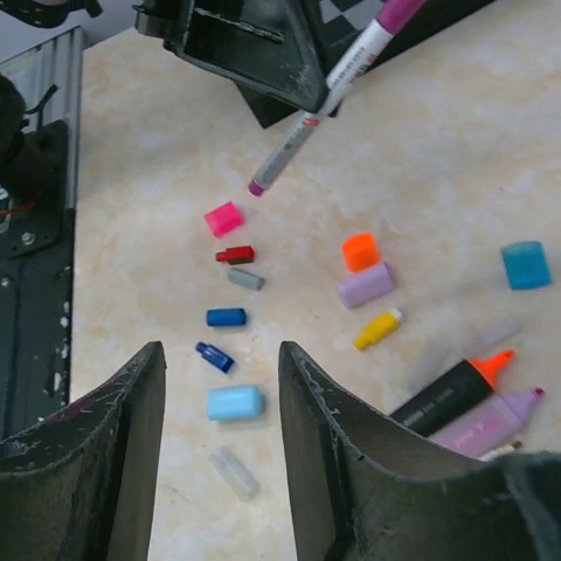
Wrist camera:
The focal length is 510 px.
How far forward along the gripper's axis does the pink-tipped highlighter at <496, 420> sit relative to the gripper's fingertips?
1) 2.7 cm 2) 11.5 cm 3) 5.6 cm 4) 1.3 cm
3
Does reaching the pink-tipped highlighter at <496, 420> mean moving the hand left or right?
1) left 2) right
2
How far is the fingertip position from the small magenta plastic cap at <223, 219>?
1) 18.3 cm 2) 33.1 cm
2
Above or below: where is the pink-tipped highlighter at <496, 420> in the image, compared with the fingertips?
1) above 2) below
2
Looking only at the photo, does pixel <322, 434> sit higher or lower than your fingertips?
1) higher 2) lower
2
